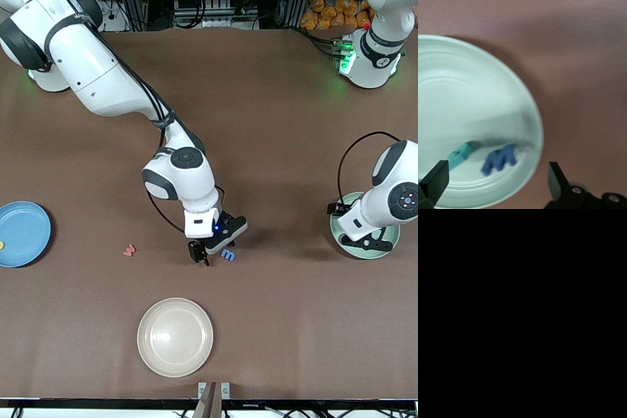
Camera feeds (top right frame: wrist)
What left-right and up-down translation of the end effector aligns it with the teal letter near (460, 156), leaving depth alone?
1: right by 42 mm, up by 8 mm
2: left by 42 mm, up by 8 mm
2: left by 42 mm, up by 8 mm
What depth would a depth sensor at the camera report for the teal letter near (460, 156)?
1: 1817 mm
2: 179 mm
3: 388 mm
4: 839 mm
2: 179 mm
